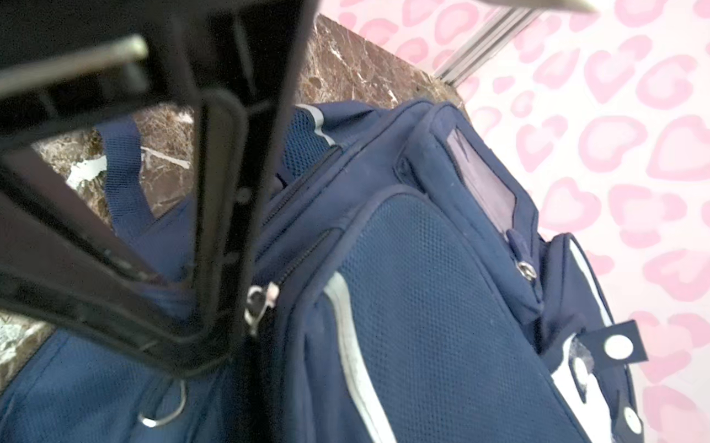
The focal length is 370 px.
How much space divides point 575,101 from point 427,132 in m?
0.418

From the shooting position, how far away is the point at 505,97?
63.3cm

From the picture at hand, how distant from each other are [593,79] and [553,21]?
0.366ft

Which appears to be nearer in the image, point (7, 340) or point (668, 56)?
point (7, 340)

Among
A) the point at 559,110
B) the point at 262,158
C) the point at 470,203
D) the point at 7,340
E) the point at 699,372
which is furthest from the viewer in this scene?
the point at 559,110

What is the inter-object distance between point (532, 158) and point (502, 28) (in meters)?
0.215

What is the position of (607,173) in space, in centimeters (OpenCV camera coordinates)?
(31.8, -5.8, 53.1)

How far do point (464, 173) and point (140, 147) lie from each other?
0.705 feet

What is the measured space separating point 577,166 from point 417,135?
1.326ft

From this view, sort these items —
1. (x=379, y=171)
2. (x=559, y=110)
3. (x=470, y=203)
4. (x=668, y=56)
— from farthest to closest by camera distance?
(x=559, y=110) > (x=668, y=56) > (x=470, y=203) > (x=379, y=171)

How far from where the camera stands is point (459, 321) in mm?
172

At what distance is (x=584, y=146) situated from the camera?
55.2 centimetres

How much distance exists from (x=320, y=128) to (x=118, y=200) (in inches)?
5.24

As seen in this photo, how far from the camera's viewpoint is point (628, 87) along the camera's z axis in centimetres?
52.5

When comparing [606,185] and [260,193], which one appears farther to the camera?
[606,185]

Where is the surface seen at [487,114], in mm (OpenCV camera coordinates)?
(213, -167, 653)

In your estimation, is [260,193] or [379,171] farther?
[379,171]

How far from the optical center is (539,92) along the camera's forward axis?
600 mm

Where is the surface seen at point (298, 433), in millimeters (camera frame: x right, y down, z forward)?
(-15, 50, 92)

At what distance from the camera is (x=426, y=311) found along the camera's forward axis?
158 mm

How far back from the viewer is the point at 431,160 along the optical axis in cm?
23.9

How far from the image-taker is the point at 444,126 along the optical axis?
0.276 meters

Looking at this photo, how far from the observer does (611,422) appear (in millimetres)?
272
